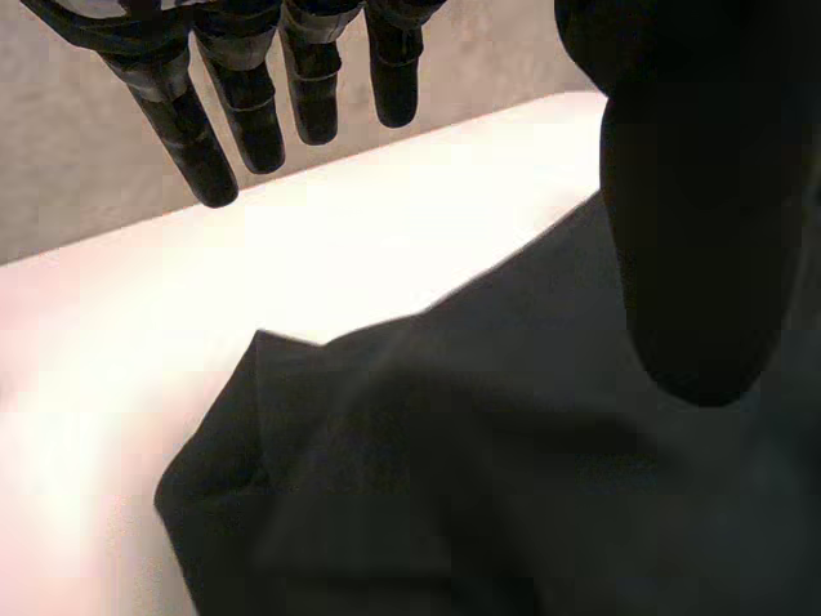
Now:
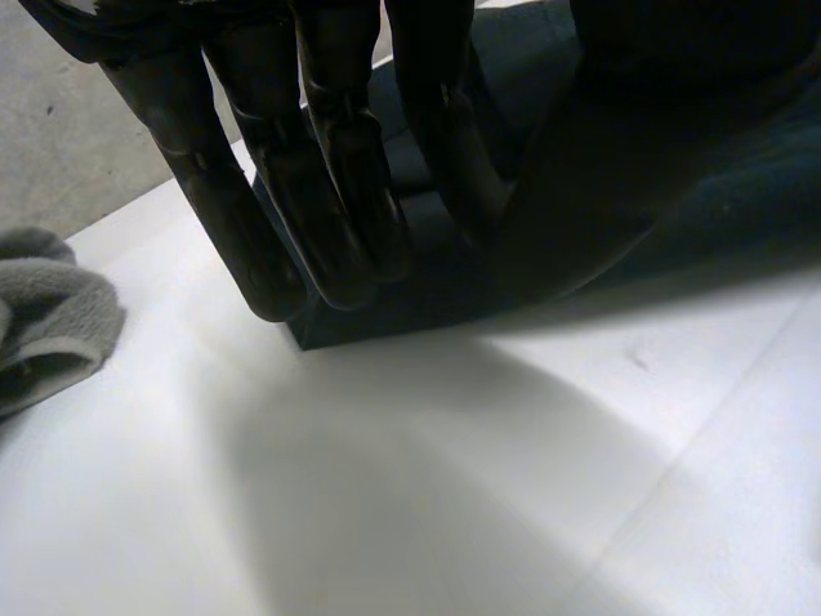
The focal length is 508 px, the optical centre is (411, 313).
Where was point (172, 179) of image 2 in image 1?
[97, 236]
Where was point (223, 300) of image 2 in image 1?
[86, 409]
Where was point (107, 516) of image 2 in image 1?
out of view
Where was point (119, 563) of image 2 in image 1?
out of view
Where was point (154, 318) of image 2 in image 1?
[19, 410]
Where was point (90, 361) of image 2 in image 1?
out of view
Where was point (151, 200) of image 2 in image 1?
[69, 256]
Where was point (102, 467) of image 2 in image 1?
out of view
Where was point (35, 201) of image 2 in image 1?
out of view
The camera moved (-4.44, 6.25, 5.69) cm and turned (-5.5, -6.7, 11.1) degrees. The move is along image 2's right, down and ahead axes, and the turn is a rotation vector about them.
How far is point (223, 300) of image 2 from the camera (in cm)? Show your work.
In image 1: (86, 409)
Lens distortion: small
Corrected for the turn = (86, 409) rotated by (5.5, 6.7, -11.1) degrees = (186, 405)
Parallax in y = 405 - 300 = 105 px
Pixels from centre = 405 - 313 = 92 px
Depth = (focal length * move down - pixels from centre * move ahead) / parallax = (508 * 6.25 - 92 * 5.69) / 105 = (3175 - 523.48) / 105 = 2651.52 / 105 = 25.3 cm
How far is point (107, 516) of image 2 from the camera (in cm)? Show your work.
In image 1: out of view, so can't triangulate
Depth: about 15.8 cm
